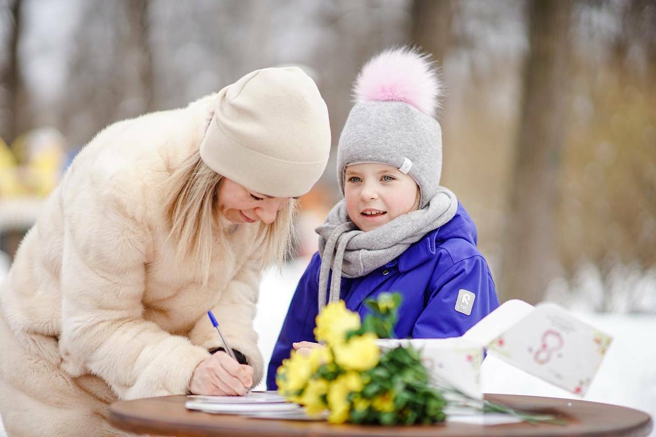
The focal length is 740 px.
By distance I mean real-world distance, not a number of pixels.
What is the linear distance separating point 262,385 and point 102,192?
87.0 inches

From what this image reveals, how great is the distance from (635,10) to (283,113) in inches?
252

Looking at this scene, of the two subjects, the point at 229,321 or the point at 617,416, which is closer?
the point at 617,416

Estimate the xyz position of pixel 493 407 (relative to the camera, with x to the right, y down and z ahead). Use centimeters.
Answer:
(40, 45, 178)

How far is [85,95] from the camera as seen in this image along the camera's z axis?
1630 cm

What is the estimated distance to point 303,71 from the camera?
2.23m

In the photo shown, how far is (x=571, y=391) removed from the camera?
181 centimetres

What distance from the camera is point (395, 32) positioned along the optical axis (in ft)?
33.9

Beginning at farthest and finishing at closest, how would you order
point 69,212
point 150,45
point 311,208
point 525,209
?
point 311,208 → point 150,45 → point 525,209 → point 69,212

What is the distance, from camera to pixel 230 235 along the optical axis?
8.23ft

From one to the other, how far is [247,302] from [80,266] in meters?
0.67

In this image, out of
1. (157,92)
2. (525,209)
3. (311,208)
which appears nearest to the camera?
(525,209)

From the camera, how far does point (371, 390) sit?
1.52 meters

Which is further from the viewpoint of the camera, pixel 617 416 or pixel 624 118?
pixel 624 118

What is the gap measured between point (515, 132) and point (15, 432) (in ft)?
19.6

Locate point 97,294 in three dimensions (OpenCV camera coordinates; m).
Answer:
(-0.68, 0.22, 2.20)

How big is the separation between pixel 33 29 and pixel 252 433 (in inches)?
577

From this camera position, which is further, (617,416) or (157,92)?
(157,92)

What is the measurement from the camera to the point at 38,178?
28.9 feet

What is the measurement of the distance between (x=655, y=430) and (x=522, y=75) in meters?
4.45

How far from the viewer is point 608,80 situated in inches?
327

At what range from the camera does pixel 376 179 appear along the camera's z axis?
2.64m

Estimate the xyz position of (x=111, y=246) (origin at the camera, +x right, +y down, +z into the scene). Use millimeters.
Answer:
(-630, 82, 2168)
